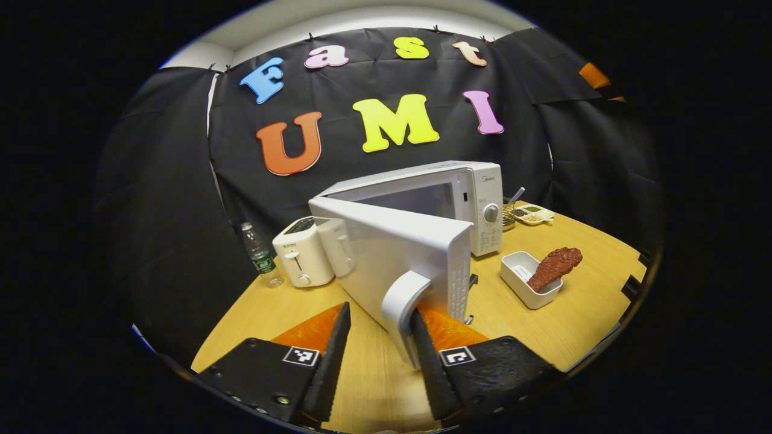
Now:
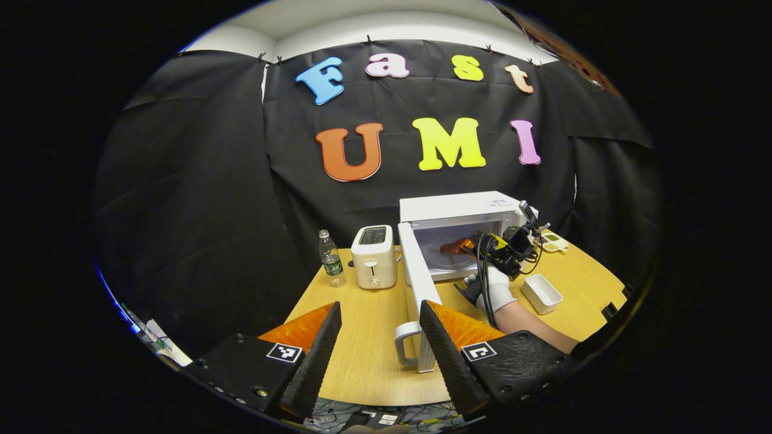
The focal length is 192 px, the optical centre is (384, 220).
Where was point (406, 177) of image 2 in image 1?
[351, 162]
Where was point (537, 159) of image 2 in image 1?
[499, 128]
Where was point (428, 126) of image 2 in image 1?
[370, 107]
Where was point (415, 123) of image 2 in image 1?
[355, 106]
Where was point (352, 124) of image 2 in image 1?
[291, 116]
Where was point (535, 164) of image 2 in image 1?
[498, 134]
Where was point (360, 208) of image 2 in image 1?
[304, 202]
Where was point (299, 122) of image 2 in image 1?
[242, 123]
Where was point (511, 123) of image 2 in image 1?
[464, 94]
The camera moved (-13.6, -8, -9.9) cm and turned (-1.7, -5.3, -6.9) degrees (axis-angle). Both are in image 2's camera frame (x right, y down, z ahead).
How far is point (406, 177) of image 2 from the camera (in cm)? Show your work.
Same point in image 1: (351, 162)
Lens distortion: too large to triangulate
Depth by eye: about 83.9 cm
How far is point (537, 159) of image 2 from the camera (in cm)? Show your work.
Same point in image 1: (499, 128)
Lens distortion: too large to triangulate
Depth by eye: about 75.9 cm
